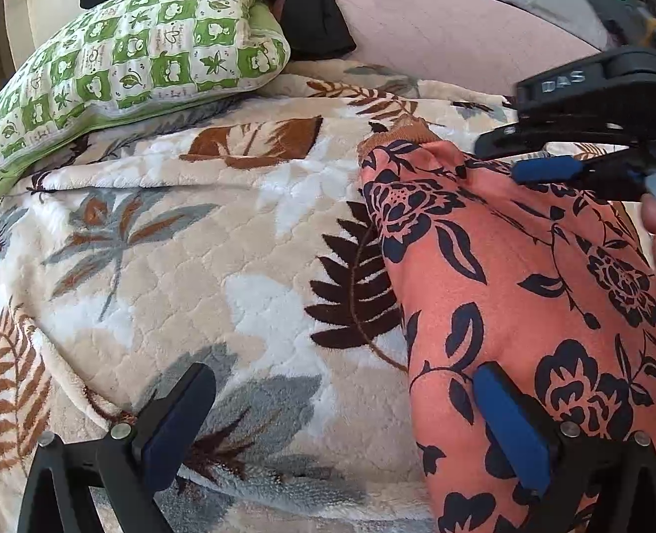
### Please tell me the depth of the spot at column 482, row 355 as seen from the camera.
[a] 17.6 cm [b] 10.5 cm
b

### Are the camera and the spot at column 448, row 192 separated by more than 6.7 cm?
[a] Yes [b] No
a

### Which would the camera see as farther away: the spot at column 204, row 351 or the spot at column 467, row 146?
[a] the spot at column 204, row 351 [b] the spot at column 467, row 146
b

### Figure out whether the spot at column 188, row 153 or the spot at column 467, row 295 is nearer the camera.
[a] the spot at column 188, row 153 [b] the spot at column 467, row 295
b

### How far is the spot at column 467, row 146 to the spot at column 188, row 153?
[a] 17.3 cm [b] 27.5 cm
b

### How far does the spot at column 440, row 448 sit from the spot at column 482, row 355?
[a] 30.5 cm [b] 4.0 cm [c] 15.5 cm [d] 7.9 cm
b

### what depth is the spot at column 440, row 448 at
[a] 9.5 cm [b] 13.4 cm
a

